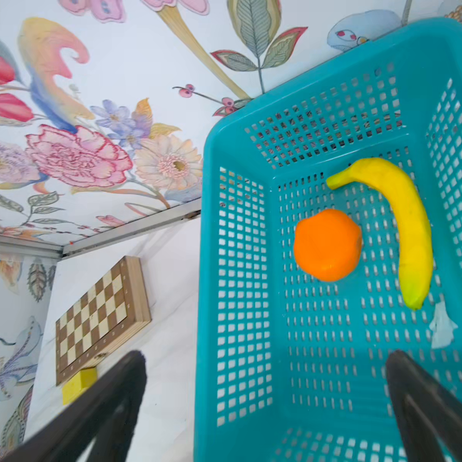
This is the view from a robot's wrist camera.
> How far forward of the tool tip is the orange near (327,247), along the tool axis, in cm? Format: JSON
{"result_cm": 15.7}
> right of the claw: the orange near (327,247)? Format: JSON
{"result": true}
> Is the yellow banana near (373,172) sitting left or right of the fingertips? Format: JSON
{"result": "right"}
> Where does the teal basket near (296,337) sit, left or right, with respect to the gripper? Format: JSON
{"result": "right"}
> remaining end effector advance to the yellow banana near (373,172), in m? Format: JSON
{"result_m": 0.204}
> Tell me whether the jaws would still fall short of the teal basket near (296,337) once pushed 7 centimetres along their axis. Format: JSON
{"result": true}
